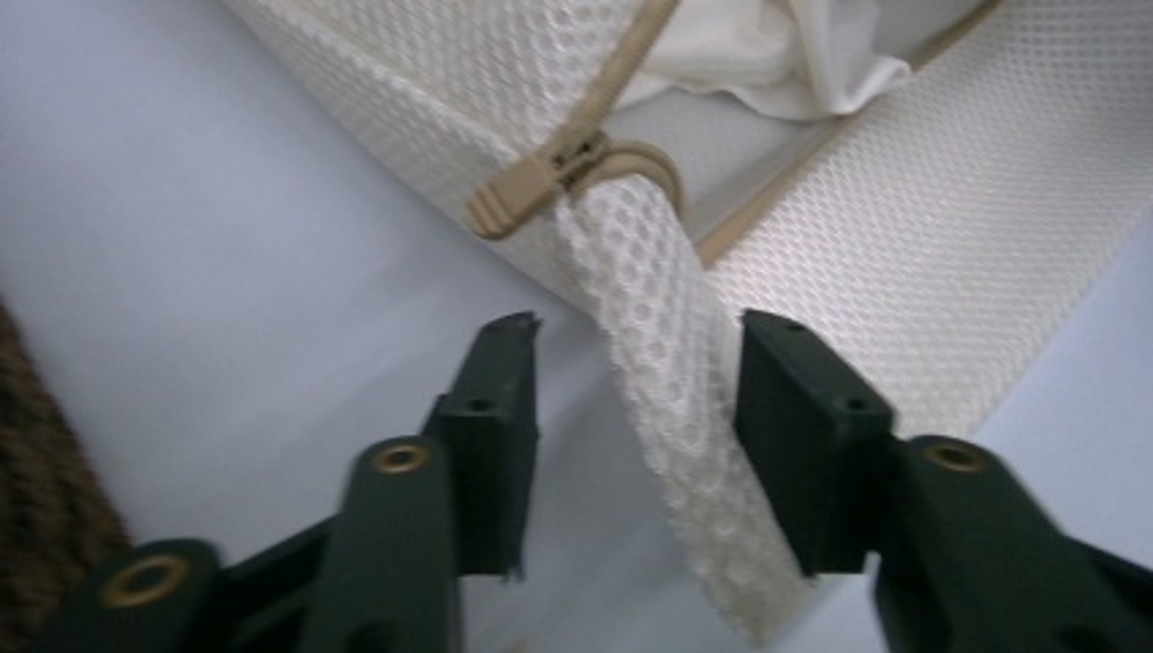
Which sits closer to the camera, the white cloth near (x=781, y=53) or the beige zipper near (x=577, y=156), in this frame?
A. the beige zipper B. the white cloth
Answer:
A
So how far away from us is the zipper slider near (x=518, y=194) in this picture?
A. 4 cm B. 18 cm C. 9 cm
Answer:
C
